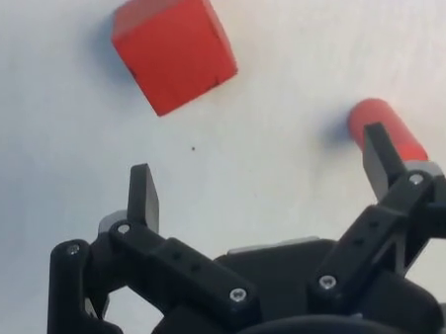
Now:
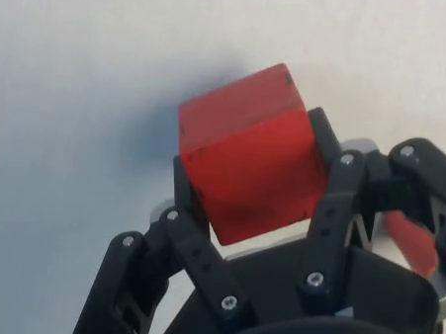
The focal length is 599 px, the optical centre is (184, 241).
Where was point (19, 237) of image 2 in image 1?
[25, 126]
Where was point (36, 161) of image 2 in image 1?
[43, 53]
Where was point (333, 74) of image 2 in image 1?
out of view
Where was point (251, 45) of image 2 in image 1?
out of view
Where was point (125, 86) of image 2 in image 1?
out of view
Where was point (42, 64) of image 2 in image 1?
out of view
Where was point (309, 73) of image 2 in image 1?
out of view
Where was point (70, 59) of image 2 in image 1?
out of view
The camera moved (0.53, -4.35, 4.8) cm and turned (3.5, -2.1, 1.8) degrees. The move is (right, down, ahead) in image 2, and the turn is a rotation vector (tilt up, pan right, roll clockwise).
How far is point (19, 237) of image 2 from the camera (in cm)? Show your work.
Match in image 1: (25, 126)
Lens distortion: small
With the camera's turn undone = (25, 126) rotated by (-3.5, 2.1, -1.8) degrees = (47, 169)
Disparity in y = 169 - 237 = -68 px
Pixels from centre = 169 - 241 = -72 px
Depth = (focal length * move down - pixels from centre * move ahead) / disparity = (599 * (-4.35) - (-72) * 4.8) / (-68) = (-2605.65 - (-345.6)) / (-68) = -2260.05 / (-68) = 33.2 cm
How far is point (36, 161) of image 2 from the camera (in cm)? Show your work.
Match in image 1: (43, 53)
Lens distortion: small
With the camera's turn undone = (43, 53) rotated by (-3.5, 2.1, -1.8) degrees = (63, 98)
Disparity in y = 98 - 161 = -63 px
Pixels from centre = 98 - 241 = -143 px
Depth = (focal length * move down - pixels from centre * move ahead) / disparity = (599 * (-4.35) - (-143) * 4.8) / (-63) = (-2605.65 - (-686.4)) / (-63) = -1919.25 / (-63) = 30.5 cm
